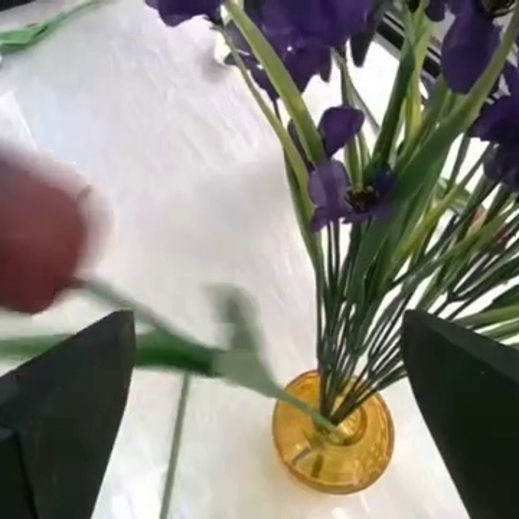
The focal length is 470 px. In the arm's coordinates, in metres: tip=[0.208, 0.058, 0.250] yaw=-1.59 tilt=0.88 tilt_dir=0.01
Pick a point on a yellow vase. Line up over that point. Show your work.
Yellow vase: at (335, 437)
Where the gripper would land: (265, 464)
Gap right in the picture ≈ 0.040 m
Gap up in the picture ≈ 0.006 m
Picture right, in the arm's axes = (cos(yaw), sin(yaw)) = (cos(-1.59), sin(-1.59)) = (-0.019, -1.000)
Picture up, in the arm's axes = (-sin(yaw), cos(yaw)) = (1.000, -0.019)
Move = gap right × picture right + gap up × picture up = 0.040 × (-0.019, -1.000) + 0.006 × (1.000, -0.019) = (0.005, -0.040) m
New position = tip + move = (0.208, 0.058) + (0.005, -0.040) = (0.213, 0.018) m
Distance to move = √(0.005² + (-0.040)²) = 0.040 m
Lined up to begin with (within 0.02 m)? 0.040 ≥ 0.02, so no
